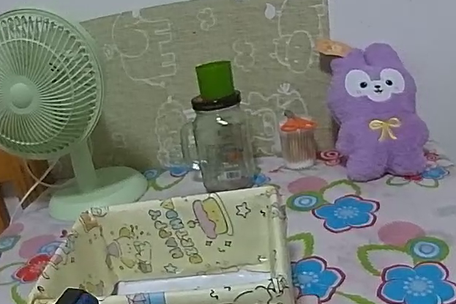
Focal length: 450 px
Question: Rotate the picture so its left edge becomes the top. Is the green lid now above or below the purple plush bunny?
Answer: above

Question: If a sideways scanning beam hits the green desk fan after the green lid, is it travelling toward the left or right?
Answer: left

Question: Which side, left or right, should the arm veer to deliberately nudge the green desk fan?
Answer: left

